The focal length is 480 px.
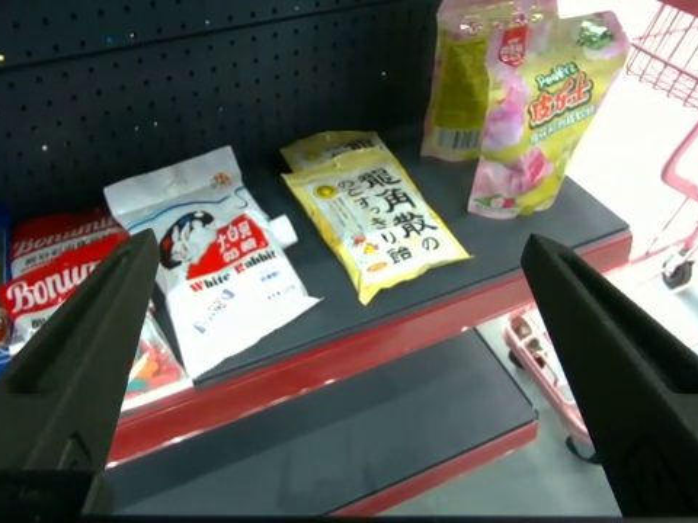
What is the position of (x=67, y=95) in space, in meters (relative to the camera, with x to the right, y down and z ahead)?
(-0.283, -0.168, 0.459)

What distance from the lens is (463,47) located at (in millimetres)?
535

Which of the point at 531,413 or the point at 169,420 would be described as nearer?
the point at 169,420

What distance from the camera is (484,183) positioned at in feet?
1.783

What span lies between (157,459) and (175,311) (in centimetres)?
43.3

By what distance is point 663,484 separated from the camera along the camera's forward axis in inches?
3.27

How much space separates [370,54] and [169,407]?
463 millimetres

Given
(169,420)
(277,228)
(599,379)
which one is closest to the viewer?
(599,379)

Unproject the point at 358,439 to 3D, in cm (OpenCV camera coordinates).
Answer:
(1.4, 29.1, 77.7)

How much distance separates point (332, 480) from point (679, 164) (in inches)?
33.89

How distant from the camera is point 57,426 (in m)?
0.072

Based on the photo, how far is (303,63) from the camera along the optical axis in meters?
0.558

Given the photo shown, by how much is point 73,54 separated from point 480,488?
87.3 cm

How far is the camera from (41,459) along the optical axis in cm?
6.6

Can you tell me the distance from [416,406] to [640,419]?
2.525 ft

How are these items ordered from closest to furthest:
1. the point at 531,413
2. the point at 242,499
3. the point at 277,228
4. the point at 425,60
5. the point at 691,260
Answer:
the point at 277,228
the point at 425,60
the point at 242,499
the point at 531,413
the point at 691,260

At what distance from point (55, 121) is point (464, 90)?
448mm

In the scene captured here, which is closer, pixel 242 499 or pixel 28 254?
pixel 28 254

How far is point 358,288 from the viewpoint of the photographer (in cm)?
47.0

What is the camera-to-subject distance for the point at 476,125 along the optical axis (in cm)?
59.9

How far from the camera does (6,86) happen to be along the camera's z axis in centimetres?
42.7

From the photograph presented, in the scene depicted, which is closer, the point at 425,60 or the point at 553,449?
the point at 425,60

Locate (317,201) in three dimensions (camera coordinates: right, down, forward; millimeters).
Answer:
(-35, -65, 520)
